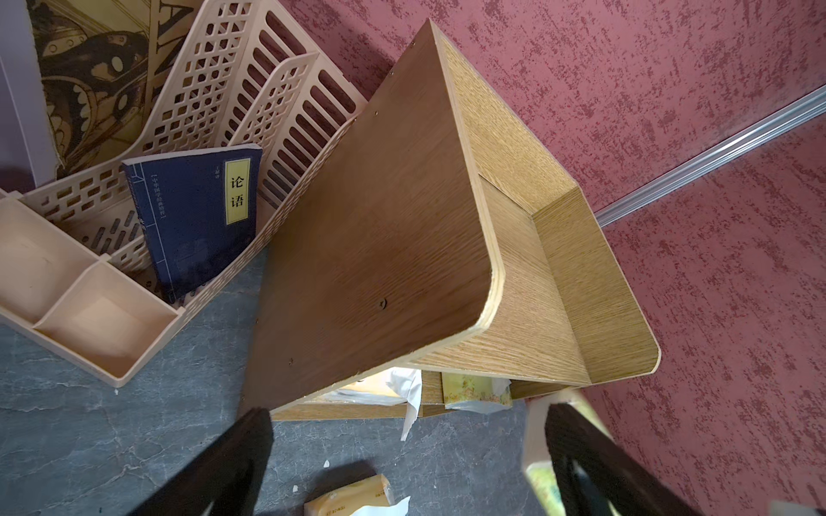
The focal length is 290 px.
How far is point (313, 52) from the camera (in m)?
0.348
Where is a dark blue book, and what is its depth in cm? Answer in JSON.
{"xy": [193, 188], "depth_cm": 32.3}
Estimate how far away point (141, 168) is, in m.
0.269
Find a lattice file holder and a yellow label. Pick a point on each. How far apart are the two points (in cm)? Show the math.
Lattice file holder: pixel (291, 95), depth ≈ 37.9 cm
Yellow label: pixel (236, 169), depth ≈ 35.1 cm
Offset across the image ≈ 11.2 cm
Depth offset = 37.9 - 35.1 = 2.8 cm
Distance = √(offset across the image² + depth offset²) = √(11.2² + 2.8²) = 11.5 cm
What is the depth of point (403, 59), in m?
0.274
